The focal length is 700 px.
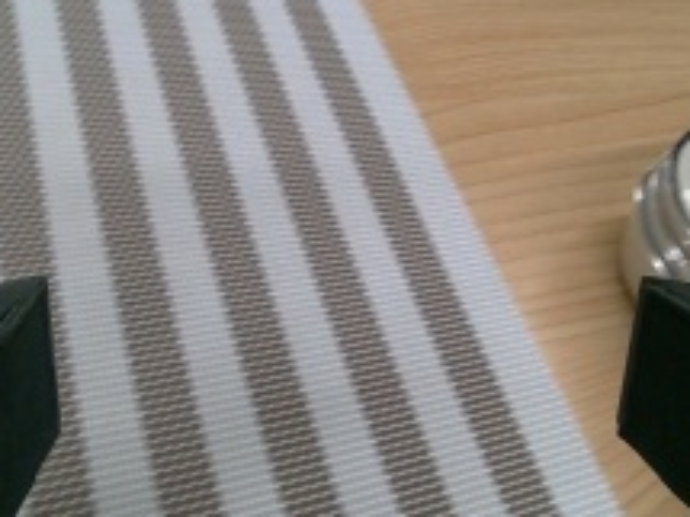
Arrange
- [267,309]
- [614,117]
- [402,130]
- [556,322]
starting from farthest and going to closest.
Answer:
[614,117] > [402,130] > [556,322] > [267,309]

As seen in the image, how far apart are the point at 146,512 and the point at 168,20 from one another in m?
0.14

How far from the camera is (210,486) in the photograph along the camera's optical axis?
13.0 centimetres

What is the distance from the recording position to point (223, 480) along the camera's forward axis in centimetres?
13.1

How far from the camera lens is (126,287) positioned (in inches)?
5.81

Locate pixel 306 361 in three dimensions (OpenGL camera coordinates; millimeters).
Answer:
(-9, -22, -151)

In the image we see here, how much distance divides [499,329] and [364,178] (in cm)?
5.1

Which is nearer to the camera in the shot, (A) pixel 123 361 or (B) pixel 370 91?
(A) pixel 123 361

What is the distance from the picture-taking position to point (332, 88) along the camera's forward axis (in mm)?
200

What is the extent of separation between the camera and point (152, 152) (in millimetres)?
169

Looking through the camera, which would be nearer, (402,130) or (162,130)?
(162,130)

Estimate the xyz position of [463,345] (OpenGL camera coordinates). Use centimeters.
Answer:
(2.7, -2.0, -16.5)

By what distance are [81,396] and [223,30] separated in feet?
0.38

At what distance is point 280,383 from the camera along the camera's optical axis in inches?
5.75

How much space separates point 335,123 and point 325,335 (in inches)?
2.60

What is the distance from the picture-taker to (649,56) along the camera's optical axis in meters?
0.26

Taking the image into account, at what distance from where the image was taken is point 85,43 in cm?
18.3

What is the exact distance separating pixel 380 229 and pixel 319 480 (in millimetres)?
66

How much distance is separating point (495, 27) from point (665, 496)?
0.15 metres

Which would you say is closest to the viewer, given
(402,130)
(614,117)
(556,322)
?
(556,322)

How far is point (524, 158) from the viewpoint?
0.21m

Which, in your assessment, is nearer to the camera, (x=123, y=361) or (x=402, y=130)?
(x=123, y=361)

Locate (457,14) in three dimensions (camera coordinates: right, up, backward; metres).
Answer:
(0.037, 0.081, -0.238)
